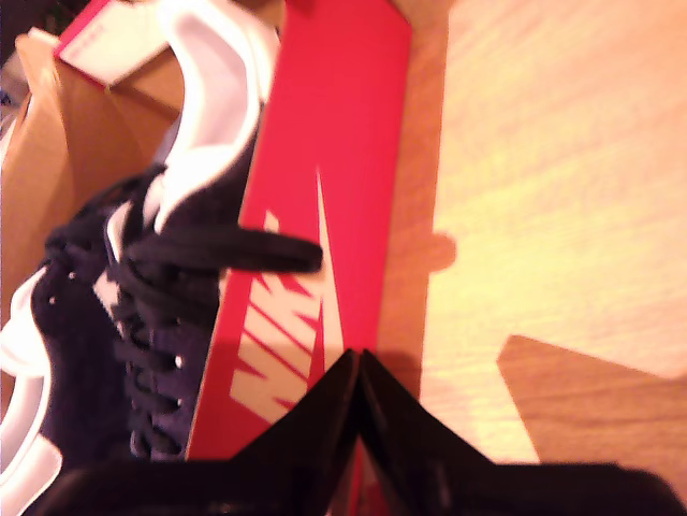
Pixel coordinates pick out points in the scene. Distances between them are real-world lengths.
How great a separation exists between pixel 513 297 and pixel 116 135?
0.888ft

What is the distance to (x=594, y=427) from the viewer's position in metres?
0.15

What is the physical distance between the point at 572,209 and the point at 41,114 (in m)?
0.29

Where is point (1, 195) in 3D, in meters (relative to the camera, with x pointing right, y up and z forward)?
(-0.191, 0.035, 0.269)

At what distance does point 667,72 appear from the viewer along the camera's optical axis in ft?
0.58

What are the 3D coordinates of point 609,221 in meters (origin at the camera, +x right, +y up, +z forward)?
(0.090, 0.012, 0.170)

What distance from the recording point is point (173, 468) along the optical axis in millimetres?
57

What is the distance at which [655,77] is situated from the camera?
0.18m

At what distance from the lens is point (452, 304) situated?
7.85 inches

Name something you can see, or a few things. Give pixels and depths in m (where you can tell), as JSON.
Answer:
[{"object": "box", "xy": [322, 215], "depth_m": 0.192}, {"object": "shoe", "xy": [140, 321]}]

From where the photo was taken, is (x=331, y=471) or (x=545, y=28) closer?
(x=331, y=471)

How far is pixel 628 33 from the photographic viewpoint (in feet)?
0.63

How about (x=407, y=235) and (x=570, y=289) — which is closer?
(x=570, y=289)

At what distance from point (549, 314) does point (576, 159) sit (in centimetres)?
6.2

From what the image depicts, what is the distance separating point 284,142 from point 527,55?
12.3 centimetres

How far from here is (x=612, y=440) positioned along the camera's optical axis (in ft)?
0.48

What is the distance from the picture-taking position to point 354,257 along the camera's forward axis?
209 mm
